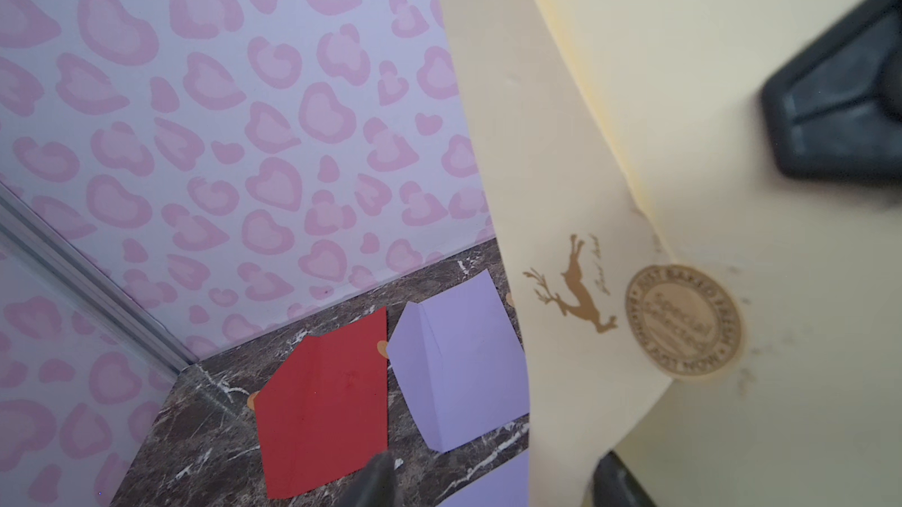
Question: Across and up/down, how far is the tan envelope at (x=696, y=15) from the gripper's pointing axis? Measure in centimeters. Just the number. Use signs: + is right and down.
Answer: 4, -9

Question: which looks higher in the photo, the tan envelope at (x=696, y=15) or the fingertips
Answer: The tan envelope at (x=696, y=15)

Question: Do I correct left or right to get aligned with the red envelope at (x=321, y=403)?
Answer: left

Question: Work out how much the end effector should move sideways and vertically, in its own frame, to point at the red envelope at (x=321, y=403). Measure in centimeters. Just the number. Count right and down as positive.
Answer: -21, 27

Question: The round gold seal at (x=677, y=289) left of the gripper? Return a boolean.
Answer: False

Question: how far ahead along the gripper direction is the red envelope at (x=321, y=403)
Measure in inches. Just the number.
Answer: 11

